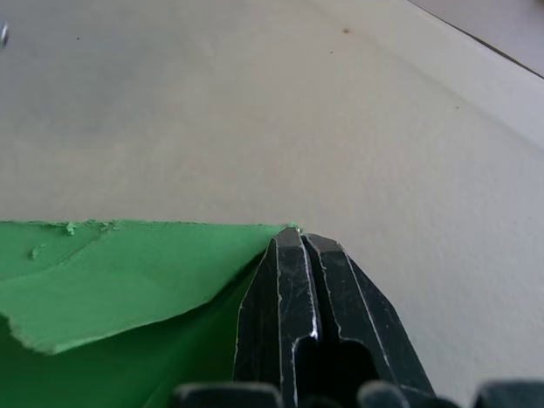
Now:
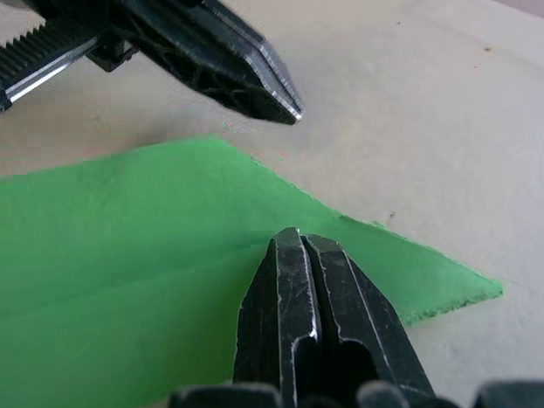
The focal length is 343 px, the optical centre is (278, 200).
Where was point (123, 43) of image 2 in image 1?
out of view
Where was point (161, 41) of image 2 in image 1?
out of view
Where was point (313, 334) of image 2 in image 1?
on the gripper
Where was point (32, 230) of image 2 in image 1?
out of view
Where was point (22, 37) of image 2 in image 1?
out of view
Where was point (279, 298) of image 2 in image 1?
on the gripper
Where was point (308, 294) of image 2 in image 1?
on the gripper
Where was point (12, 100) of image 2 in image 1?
out of view
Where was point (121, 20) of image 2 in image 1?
out of view
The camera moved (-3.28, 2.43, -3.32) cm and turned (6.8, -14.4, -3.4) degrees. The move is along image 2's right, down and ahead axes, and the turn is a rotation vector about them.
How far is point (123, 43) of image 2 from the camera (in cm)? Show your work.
Same point in image 1: out of view, so can't triangulate
Depth ≈ 12.4 cm
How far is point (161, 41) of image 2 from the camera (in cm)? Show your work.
Same point in image 1: out of view, so can't triangulate
Depth ≈ 11.2 cm
